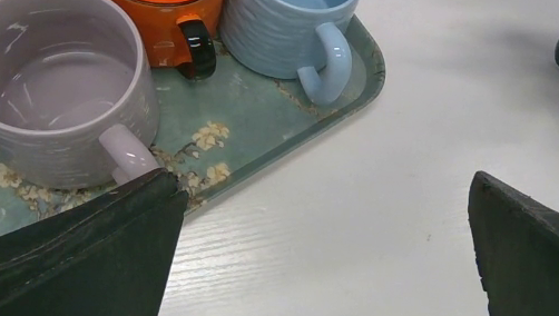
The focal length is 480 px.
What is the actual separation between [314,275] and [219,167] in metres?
0.101

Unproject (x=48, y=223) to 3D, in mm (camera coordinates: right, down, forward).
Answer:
(-47, 13, 107)

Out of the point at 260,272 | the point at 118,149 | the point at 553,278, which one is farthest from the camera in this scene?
the point at 260,272

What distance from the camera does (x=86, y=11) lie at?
294mm

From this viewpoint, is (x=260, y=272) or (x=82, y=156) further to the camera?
(x=260, y=272)

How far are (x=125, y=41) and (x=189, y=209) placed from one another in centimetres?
11.6

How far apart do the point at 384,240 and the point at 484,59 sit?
0.210m

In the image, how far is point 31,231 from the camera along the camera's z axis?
0.102 m

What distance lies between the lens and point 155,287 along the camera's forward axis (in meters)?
0.136

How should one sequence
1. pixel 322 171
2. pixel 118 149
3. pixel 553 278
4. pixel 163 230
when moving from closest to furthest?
pixel 553 278 → pixel 163 230 → pixel 118 149 → pixel 322 171

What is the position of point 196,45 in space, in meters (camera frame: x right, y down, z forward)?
(-0.049, -0.068, 0.293)

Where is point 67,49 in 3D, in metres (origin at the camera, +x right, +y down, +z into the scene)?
(-0.143, -0.075, 0.343)

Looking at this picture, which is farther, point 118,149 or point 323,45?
point 323,45

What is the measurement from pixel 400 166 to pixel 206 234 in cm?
15.8

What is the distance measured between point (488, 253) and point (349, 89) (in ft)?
0.925

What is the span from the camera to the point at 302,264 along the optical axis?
1.129 ft

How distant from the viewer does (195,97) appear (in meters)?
0.364

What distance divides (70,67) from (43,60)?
0.64 inches

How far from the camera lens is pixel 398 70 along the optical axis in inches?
16.28

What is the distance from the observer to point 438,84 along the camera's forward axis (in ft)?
1.368

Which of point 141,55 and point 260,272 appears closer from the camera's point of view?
point 141,55

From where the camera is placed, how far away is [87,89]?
1.127 ft

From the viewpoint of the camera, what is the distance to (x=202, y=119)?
35.9 centimetres
